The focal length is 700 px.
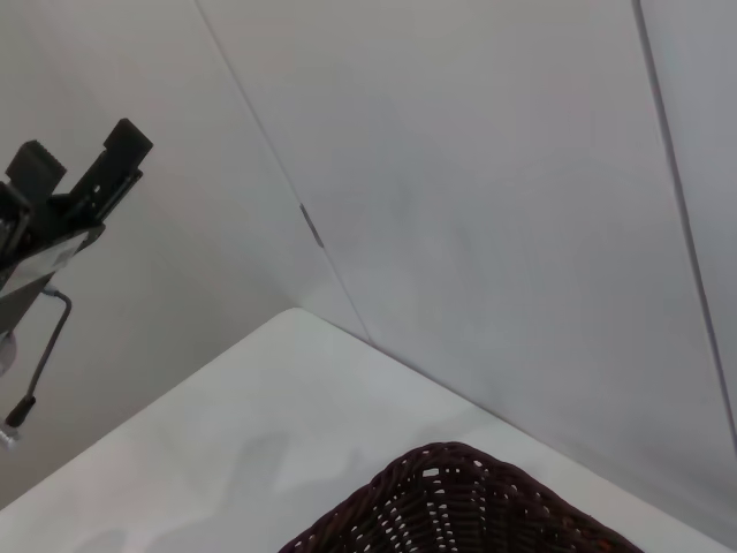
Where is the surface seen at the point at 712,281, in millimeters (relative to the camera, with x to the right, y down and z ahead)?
(178, 2, 373)

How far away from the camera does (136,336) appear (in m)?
1.26

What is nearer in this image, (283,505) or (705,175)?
(705,175)

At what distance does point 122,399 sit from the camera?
1.28m

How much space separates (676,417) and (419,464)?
194 millimetres

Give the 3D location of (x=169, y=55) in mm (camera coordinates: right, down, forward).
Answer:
(-243, -261, 826)

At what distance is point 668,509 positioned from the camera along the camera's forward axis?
1.846 ft

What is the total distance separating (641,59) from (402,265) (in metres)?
0.39

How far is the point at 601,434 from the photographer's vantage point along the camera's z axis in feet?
1.90

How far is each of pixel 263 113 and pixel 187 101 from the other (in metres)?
0.18

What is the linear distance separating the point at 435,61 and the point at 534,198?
109 millimetres

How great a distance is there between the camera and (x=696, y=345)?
0.42 metres

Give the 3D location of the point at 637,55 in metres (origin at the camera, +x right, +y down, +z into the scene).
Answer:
(0.120, -0.102, 0.324)

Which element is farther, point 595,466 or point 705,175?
point 595,466

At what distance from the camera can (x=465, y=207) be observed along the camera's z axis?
0.53m

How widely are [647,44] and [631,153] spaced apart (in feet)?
0.21

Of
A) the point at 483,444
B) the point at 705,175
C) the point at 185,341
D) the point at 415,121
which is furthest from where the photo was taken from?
the point at 185,341

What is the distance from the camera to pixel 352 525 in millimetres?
537

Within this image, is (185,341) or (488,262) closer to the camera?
(488,262)

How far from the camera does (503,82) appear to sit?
408mm

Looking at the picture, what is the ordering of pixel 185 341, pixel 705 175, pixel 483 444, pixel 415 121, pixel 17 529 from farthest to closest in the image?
pixel 185 341 → pixel 17 529 → pixel 483 444 → pixel 415 121 → pixel 705 175

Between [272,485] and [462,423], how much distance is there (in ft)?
0.75

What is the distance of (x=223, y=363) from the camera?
3.535ft
